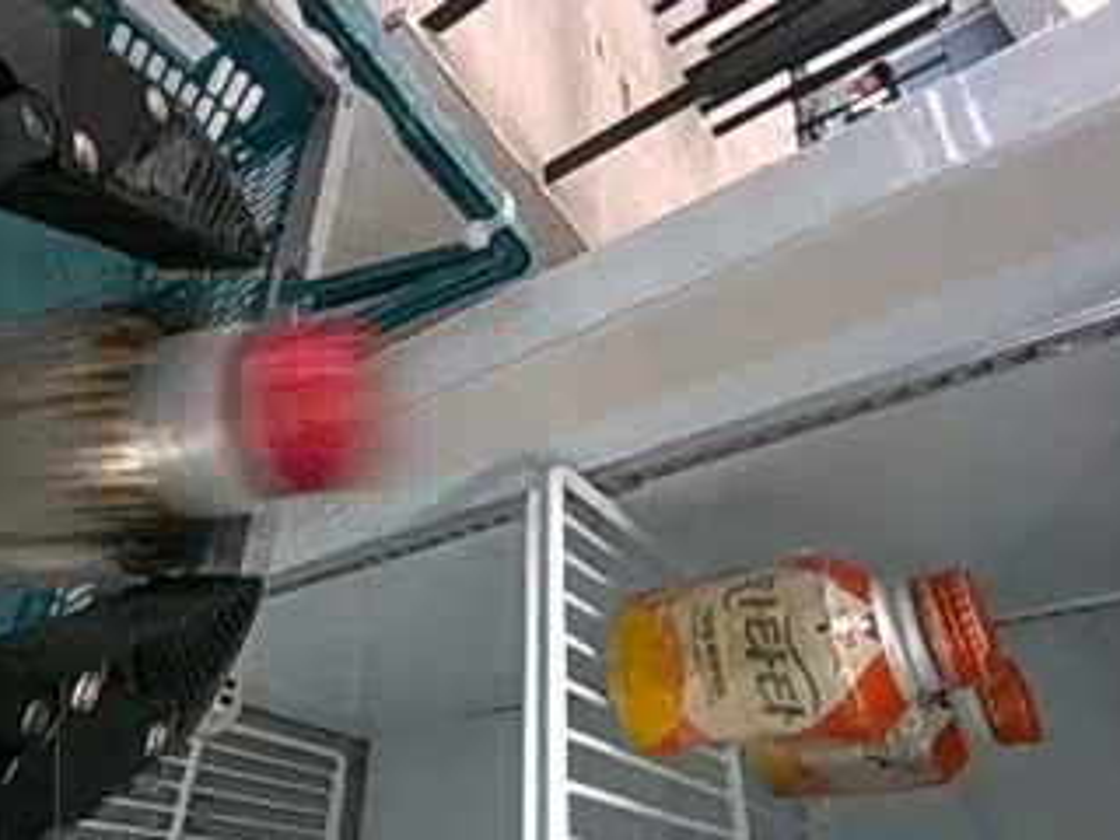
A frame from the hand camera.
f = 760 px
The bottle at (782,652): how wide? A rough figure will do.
6cm
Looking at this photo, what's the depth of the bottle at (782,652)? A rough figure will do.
25cm
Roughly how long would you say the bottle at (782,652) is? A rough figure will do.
13cm
